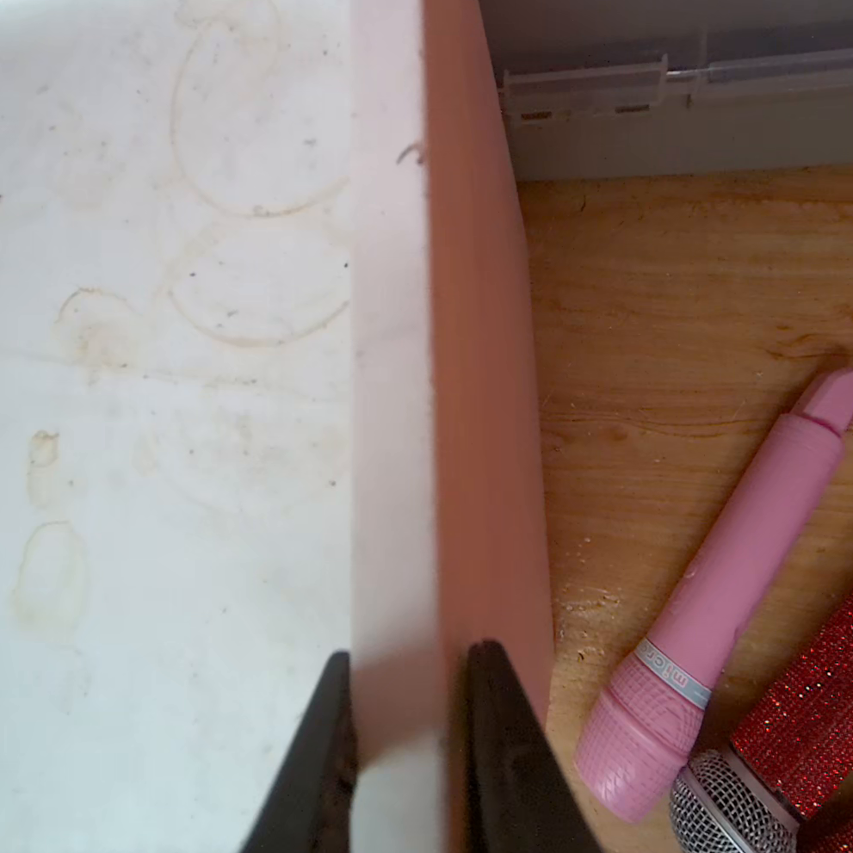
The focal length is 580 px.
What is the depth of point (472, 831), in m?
0.078
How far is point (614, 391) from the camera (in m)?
0.344
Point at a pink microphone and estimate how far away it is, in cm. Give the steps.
Location: (744, 586)
Endpoints: (604, 806), (824, 375)
Size in pixels = sqrt((824 - 604)^2 + (806 - 375)^2) = 484 px
Real size: about 22.9 cm
Depth = focal length * real size / size in pixels = 580 * 22.9 / 484 = 27.4 cm
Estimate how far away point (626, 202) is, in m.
0.362
